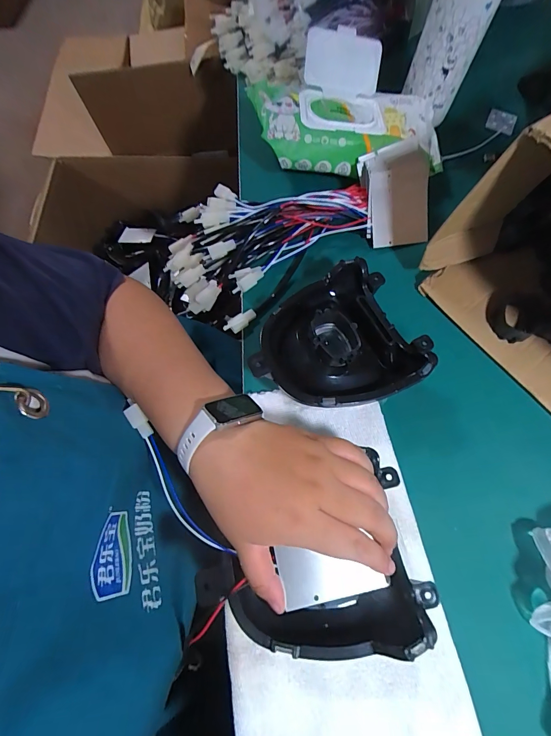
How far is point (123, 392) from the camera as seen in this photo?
31.2cm

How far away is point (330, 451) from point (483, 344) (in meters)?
0.230

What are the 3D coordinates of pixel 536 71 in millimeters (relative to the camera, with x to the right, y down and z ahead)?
(377, -428, 504)

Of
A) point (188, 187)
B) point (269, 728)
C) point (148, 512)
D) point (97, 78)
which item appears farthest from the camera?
point (188, 187)

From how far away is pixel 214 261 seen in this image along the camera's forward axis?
0.389 m

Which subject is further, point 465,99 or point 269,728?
point 465,99

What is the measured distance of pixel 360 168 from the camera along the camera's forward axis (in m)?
0.395

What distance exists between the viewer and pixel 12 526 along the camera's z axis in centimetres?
19.9

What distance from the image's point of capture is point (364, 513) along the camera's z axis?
22.5cm

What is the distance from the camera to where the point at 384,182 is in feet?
1.252

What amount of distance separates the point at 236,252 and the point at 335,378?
184mm

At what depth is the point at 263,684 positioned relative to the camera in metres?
0.254

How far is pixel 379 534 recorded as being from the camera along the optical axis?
8.88 inches

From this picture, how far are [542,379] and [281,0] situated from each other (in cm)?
60.0

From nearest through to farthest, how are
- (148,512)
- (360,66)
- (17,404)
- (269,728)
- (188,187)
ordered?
(17,404) < (269,728) < (148,512) < (360,66) < (188,187)

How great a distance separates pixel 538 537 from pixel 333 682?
20.5 cm

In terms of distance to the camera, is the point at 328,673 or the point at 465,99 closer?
the point at 328,673

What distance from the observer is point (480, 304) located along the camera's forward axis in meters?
0.376

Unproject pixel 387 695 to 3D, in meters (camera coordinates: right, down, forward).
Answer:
(0.081, 0.237, 0.253)

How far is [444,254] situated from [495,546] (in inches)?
10.98

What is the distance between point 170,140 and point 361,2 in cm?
48.7

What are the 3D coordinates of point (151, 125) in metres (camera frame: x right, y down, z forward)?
(-0.273, -0.534, 0.770)
